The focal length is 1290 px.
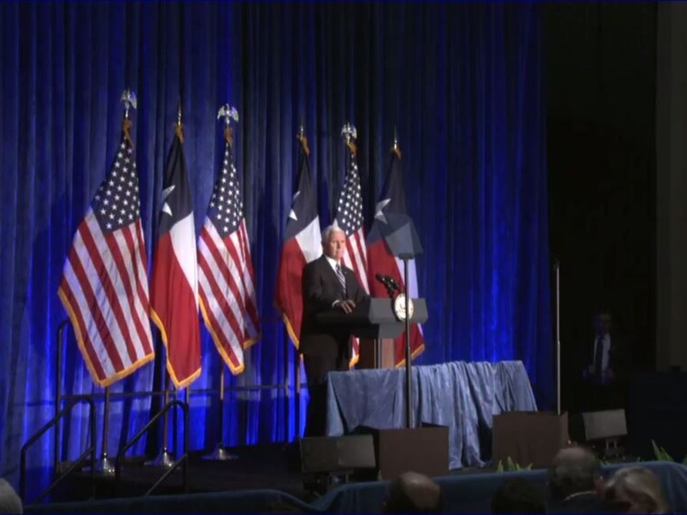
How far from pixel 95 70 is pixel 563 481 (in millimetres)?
6459

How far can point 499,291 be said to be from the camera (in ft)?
43.5

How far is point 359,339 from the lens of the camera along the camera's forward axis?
983 centimetres

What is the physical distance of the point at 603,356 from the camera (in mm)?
11968

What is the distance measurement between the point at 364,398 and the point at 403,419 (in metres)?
0.47

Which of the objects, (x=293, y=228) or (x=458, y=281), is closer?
(x=293, y=228)

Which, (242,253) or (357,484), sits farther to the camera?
(242,253)

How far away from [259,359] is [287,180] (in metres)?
1.62

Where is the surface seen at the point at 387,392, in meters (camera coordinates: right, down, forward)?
(0.32, 0.97, 9.25)

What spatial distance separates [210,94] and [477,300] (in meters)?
3.72

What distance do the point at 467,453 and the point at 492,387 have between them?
602 millimetres

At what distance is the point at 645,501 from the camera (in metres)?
3.96

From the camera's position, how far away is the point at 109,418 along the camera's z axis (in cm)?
1013

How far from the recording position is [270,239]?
1136cm

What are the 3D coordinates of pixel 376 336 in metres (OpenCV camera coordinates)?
(0.24, 0.57, 9.31)

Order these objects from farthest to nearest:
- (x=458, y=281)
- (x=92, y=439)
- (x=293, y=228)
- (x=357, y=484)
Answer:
1. (x=458, y=281)
2. (x=293, y=228)
3. (x=92, y=439)
4. (x=357, y=484)

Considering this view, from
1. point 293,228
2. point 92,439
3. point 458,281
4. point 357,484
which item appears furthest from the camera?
point 458,281

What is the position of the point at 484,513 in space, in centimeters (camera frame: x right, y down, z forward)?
(55, 101, 507)

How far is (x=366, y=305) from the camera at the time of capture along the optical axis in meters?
9.22

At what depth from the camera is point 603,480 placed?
15.1 ft

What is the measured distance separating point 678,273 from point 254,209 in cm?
489

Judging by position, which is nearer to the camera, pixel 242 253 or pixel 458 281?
pixel 242 253

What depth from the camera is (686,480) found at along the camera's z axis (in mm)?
5777
